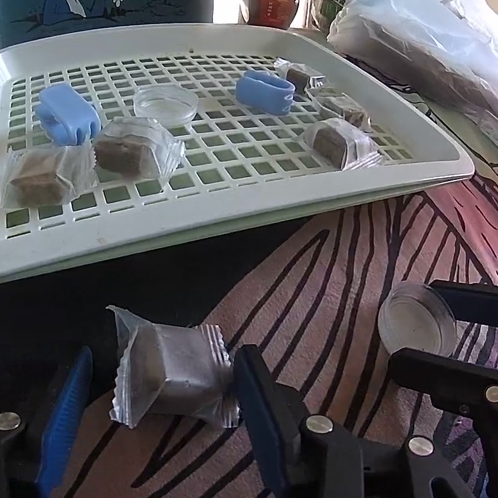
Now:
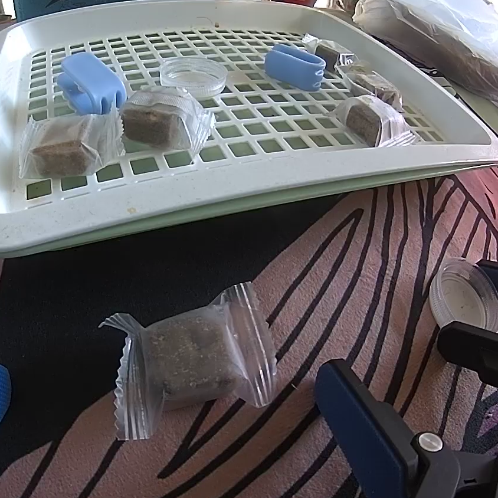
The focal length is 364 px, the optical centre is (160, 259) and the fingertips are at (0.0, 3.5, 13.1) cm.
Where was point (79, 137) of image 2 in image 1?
[55, 168]
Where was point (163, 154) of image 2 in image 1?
[135, 183]
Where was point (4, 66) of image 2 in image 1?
out of view
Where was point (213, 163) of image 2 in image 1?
[182, 191]
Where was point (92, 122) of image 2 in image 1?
[67, 154]
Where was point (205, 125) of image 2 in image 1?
[174, 154]
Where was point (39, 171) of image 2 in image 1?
[17, 201]
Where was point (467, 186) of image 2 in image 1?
[436, 202]
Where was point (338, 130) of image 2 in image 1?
[306, 153]
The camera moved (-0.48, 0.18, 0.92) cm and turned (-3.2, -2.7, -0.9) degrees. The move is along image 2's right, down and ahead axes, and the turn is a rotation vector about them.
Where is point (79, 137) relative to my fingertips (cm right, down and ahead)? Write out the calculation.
Match in image 1: (55, 168)
Lens distortion: small
Without the rotation = (55, 168) rotated by (3.2, 2.7, 0.9) degrees = (73, 146)
Disparity in y = 146 − 137 = 9 px, too small to triangulate
Estimated depth ≈ 13.9 cm
Right of the camera ≈ -3.3 cm
Down from the camera ≈ -5.0 cm
From the fingertips = (right, down, depth) − fingertips = (-3.3, -5.0, 13.9) − (0.0, 3.5, 13.1) = (-3.3, -8.5, 0.8) cm
Is that point where the fingertips would close? no
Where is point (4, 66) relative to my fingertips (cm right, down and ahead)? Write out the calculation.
Match in image 1: out of view, so can't triangulate
Estimated depth ≈ 19.8 cm
Right of the camera ≈ -10.2 cm
Down from the camera ≈ -12.6 cm
From the fingertips = (right, down, depth) − fingertips = (-10.2, -12.6, 19.8) − (0.0, 3.5, 13.1) = (-10.2, -16.1, 6.7) cm
Is that point where the fingertips would close? no
